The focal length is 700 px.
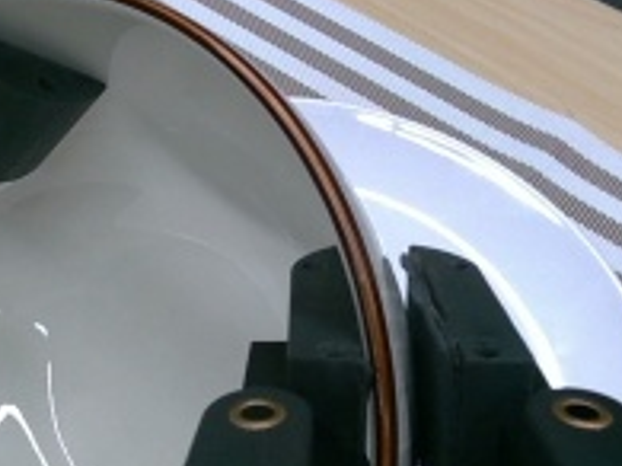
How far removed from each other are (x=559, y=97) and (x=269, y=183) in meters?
0.231

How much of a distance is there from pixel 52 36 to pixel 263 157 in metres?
0.033

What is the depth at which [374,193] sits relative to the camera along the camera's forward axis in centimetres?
23.3

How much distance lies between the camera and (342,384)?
0.068 metres

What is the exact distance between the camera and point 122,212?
0.127m

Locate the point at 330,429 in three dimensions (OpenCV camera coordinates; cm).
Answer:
(0.2, 1.9, 6.8)

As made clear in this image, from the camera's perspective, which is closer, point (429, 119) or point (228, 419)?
point (228, 419)

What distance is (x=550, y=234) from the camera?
221 millimetres

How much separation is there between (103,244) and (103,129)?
0.027 metres

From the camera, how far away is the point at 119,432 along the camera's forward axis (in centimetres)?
13.2

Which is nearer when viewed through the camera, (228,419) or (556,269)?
(228,419)

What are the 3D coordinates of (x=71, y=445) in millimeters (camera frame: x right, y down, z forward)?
(-47, 42, 136)

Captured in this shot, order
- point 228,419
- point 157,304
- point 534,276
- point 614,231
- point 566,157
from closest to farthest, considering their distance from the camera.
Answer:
point 228,419 < point 157,304 < point 534,276 < point 614,231 < point 566,157

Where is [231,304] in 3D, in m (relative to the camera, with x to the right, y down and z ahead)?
(-0.014, 0.013, 0.123)

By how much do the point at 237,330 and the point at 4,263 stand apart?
0.048m

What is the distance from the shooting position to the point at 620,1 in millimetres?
1606

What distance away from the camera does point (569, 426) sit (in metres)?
0.061

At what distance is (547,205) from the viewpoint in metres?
0.227

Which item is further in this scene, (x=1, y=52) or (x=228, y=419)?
(x=1, y=52)

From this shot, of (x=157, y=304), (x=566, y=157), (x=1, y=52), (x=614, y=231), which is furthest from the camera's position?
(x=566, y=157)

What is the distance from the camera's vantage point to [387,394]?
0.227ft

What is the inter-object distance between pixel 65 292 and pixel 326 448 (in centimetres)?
8.3

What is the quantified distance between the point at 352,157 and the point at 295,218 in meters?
0.134
